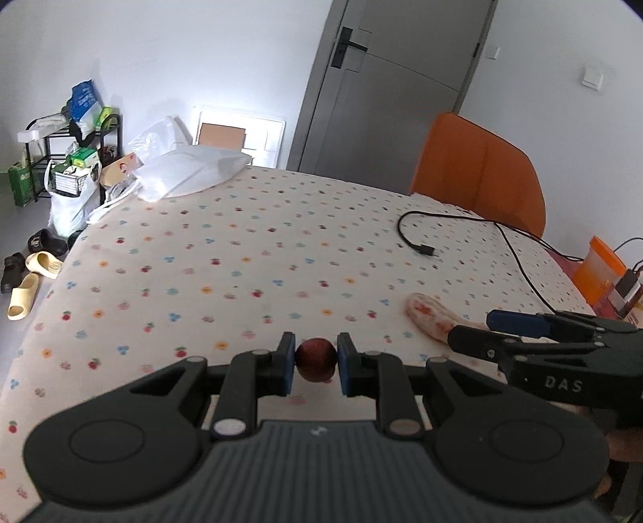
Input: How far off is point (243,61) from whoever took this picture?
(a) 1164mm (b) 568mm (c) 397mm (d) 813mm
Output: a
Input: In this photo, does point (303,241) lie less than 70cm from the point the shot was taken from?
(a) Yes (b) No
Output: a
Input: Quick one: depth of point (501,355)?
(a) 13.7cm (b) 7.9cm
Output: a
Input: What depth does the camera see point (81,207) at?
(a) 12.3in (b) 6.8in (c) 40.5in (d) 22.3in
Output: c
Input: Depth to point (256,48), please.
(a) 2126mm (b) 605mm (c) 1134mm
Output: c
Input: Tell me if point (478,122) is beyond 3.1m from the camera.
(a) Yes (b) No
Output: b
